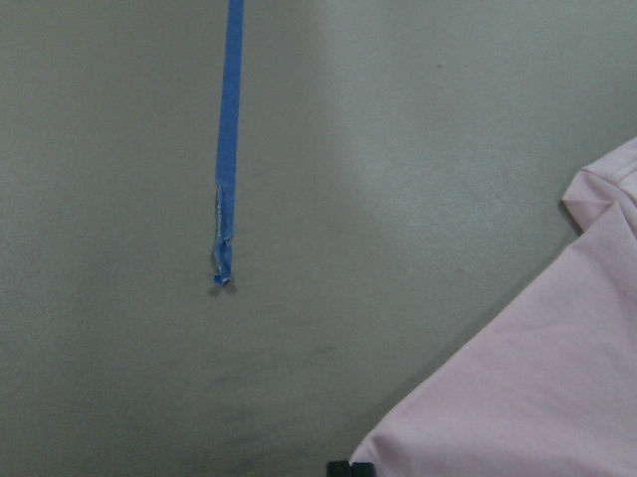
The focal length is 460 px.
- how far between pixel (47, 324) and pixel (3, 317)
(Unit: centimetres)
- 1.9 centimeters
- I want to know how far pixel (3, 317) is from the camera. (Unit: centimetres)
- 18.7 centimeters
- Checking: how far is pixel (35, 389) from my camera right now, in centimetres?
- 17.4 centimeters
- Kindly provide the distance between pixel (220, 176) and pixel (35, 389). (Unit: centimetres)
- 11.8 centimeters
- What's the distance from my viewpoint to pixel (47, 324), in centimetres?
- 18.7 centimeters
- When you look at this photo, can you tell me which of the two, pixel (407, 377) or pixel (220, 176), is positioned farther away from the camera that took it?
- pixel (220, 176)
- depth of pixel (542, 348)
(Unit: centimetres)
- 18.7 centimeters
